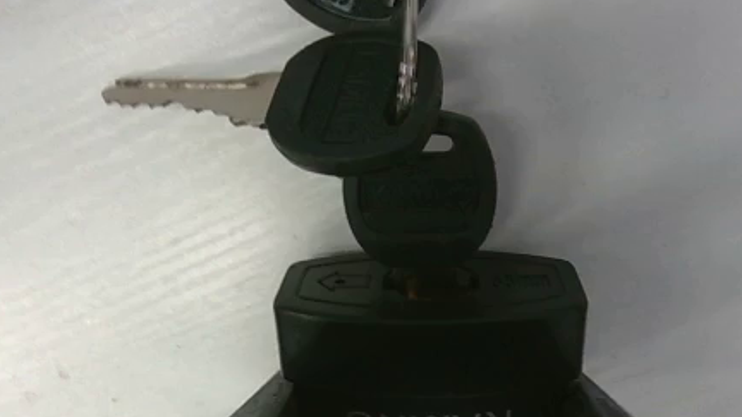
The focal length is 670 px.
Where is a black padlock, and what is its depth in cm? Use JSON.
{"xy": [431, 380], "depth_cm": 12.2}
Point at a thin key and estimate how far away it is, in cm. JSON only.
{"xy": [241, 100], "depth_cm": 12.4}
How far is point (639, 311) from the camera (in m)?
0.147
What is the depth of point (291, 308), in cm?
12.1
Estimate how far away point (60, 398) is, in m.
0.152
